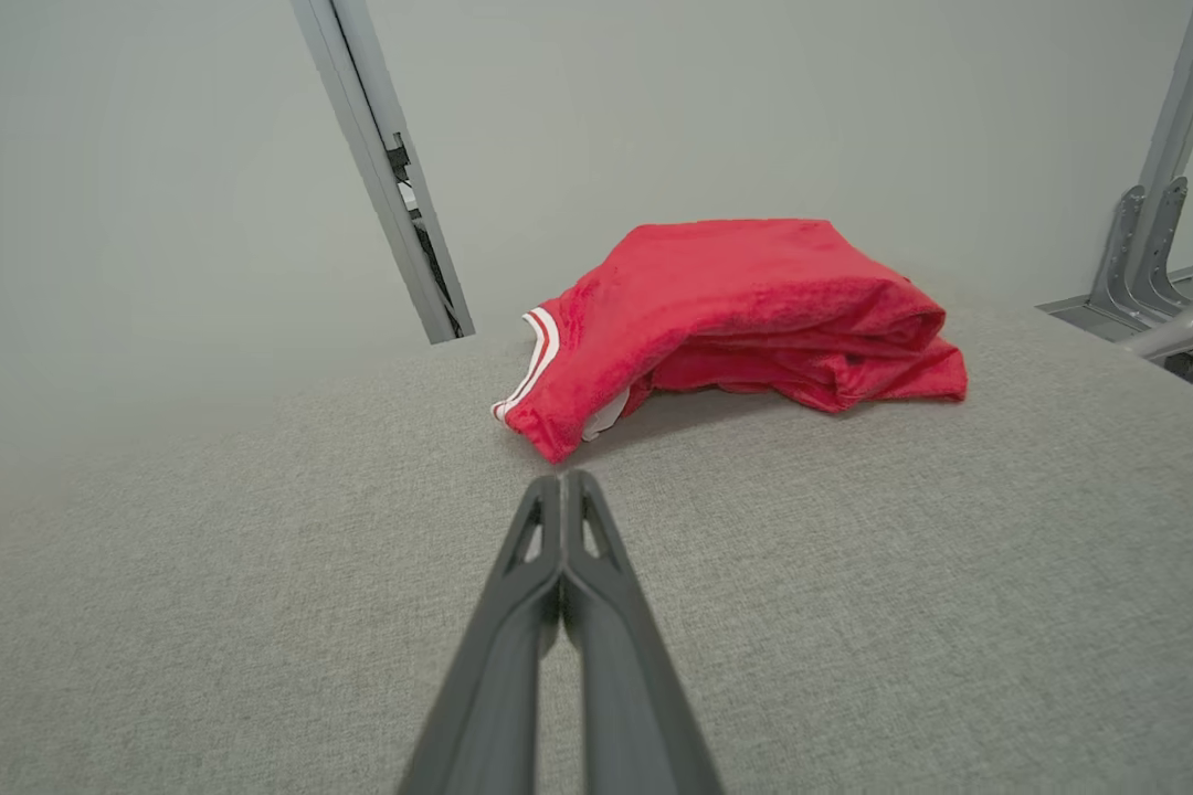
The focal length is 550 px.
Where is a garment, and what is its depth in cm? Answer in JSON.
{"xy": [735, 305], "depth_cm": 23.7}
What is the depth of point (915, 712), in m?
0.16
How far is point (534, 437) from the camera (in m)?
0.26
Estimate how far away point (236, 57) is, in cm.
56.1
